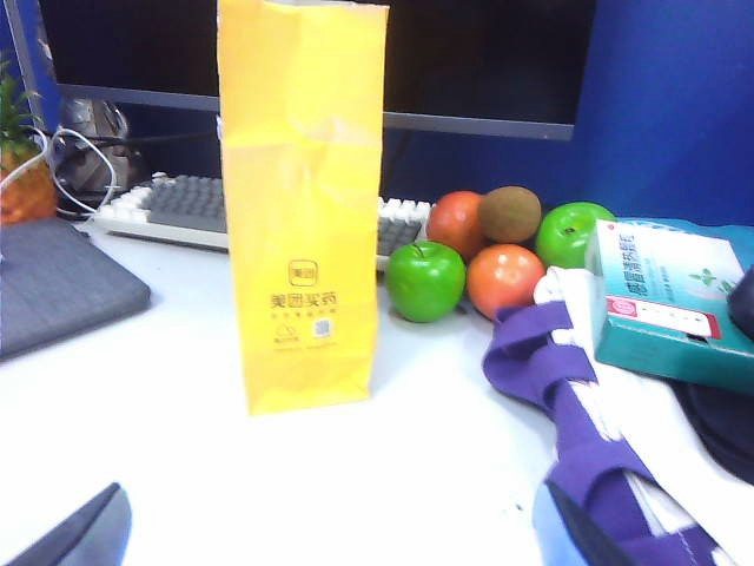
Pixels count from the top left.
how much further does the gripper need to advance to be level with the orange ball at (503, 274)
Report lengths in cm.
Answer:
37.3 centimeters more.
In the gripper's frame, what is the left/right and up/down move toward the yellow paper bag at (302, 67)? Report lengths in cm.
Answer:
You'd move 4.2 centimeters to the left and 2.6 centimeters up.
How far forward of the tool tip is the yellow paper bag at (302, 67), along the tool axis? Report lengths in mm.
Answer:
Estimated 258 millimeters.
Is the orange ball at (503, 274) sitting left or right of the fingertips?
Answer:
The orange ball at (503, 274)? right.
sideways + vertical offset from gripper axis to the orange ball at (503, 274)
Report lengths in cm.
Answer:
Aligning the claw with the orange ball at (503, 274) in the gripper's frame takes 11.4 centimeters to the right and 17.6 centimeters down.
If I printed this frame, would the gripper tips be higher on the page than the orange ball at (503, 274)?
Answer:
No.
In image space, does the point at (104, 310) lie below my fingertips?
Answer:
No.
